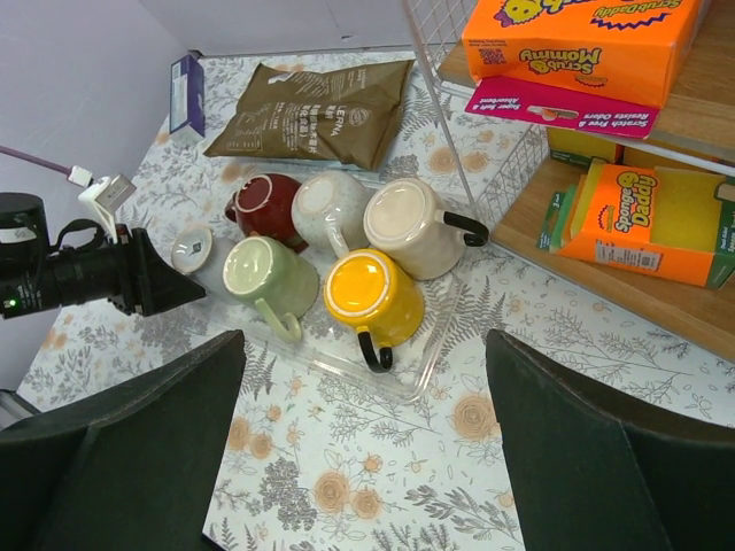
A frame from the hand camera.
Query: Point (160, 325) and point (268, 214): distance (cm)? Return JSON.
Result: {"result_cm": 26.5}
Query: What depth would a depth sensor at the camera report for point (571, 525) (cm)? Return JSON.
Result: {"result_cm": 8.6}
Query: From where this photo was taken, how far away is point (283, 62) (cm)? Return JSON.
Result: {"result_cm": 79.1}
Query: What depth would a depth sensor at the camera report for point (365, 153) (cm)? Return JSON.
Result: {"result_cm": 58.2}
Query: Could you estimate how far point (268, 214) is from the camera (cm)? Return JSON.
Result: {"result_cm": 55.9}
Query: Compute the depth of point (233, 71) in camera coordinates. Measure in cm. Return JSON.
Result: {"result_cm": 83.6}
Query: Tell me the distance from the viewpoint to point (160, 325). Measure in cm. Return JSON.
Result: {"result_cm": 67.2}
